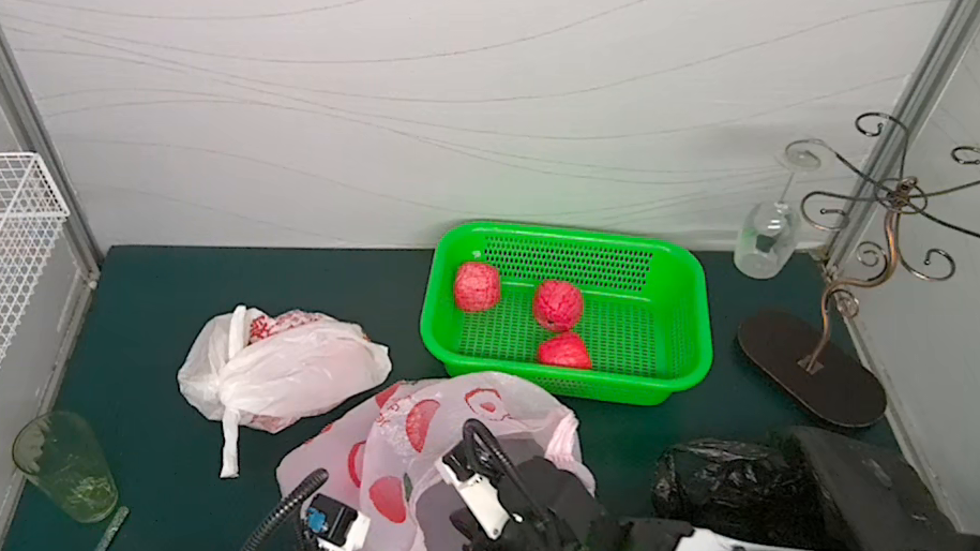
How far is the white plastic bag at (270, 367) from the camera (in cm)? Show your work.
Edge pixels: (199, 412), (341, 322)
Physical size: about 20.6 cm
Size in pixels = sqrt((341 - 199)^2 + (412 - 322)^2) = 168 px
Focal length: about 780 px
Depth = focal length * physical size / size in pixels = 780 * 20.6 / 168 = 95.6 cm
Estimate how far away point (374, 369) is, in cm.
104.4
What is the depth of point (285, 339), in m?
0.96
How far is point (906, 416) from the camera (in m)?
1.11
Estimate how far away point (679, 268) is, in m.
1.11
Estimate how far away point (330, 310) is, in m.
1.05
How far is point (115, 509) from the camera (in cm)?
95.6
